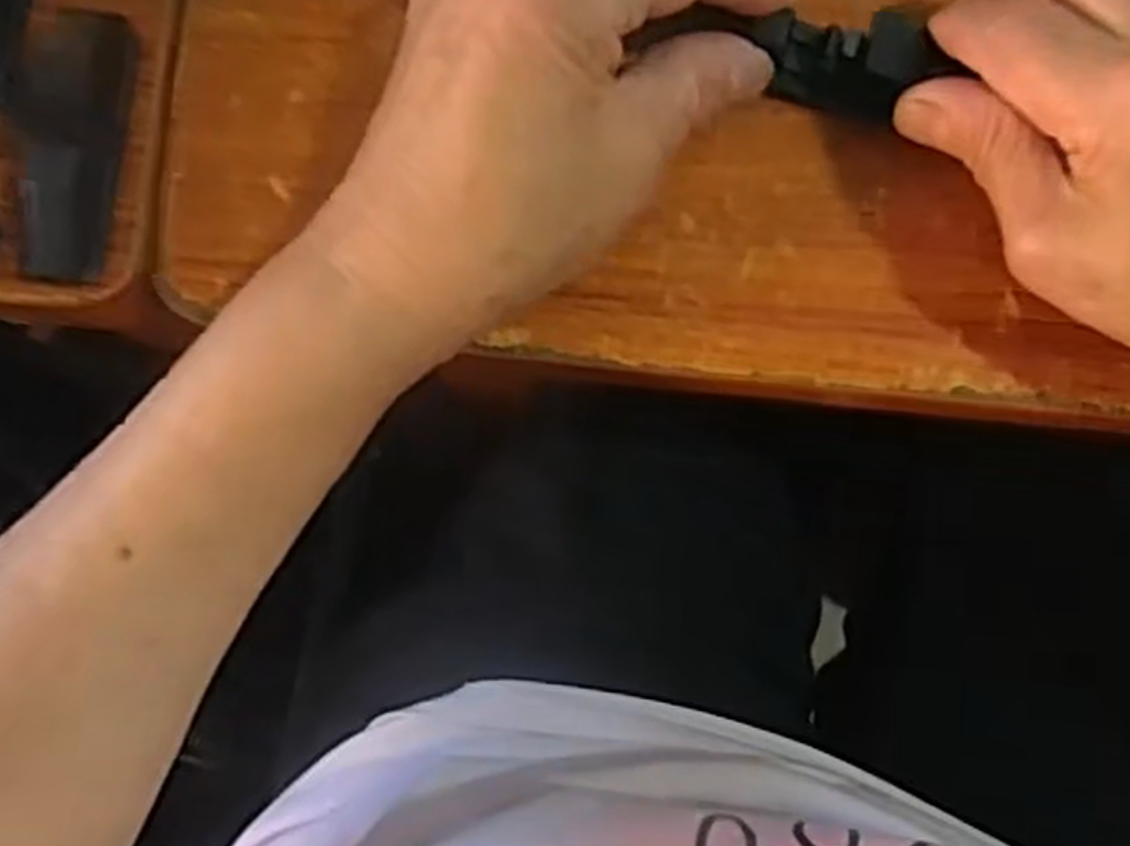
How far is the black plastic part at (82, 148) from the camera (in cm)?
31.5
